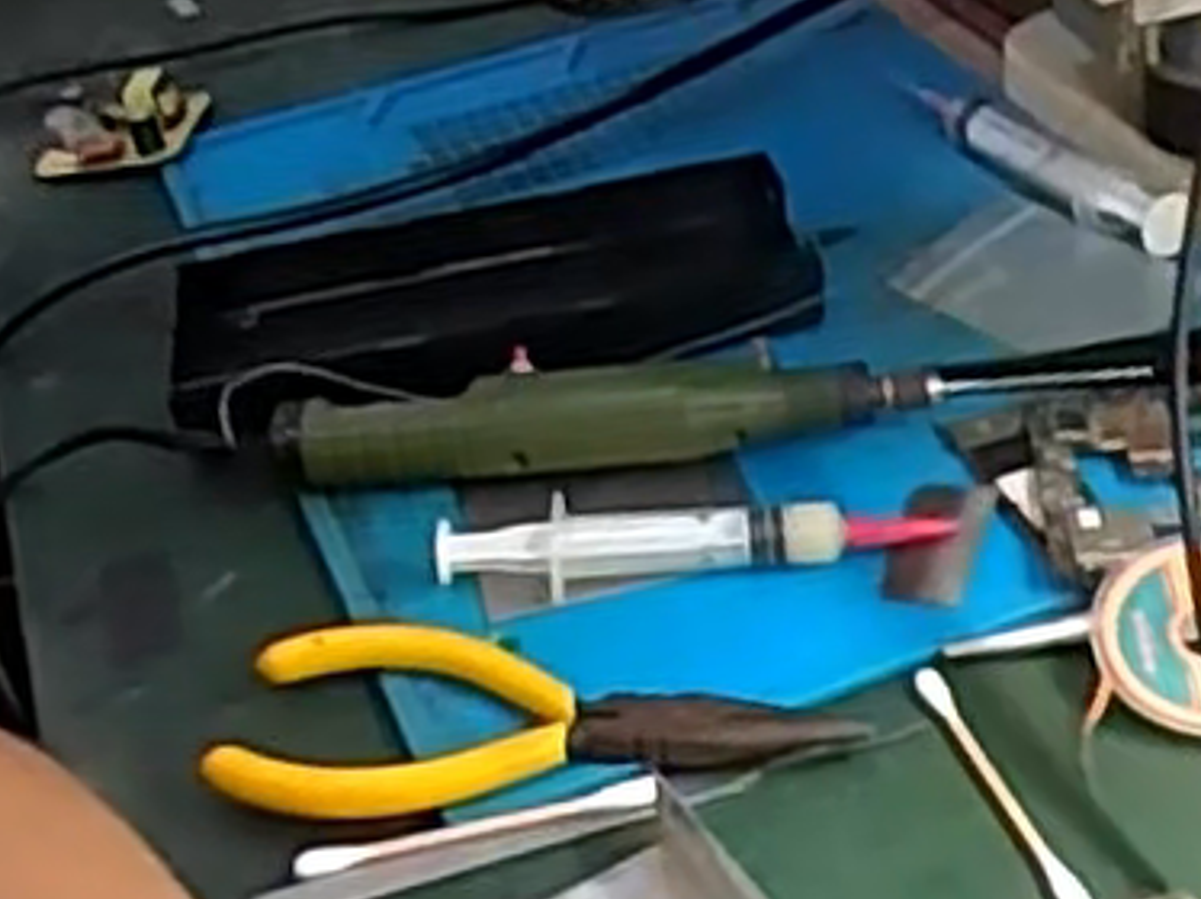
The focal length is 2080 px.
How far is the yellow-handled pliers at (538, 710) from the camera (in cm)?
43.4
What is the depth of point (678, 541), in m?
0.466
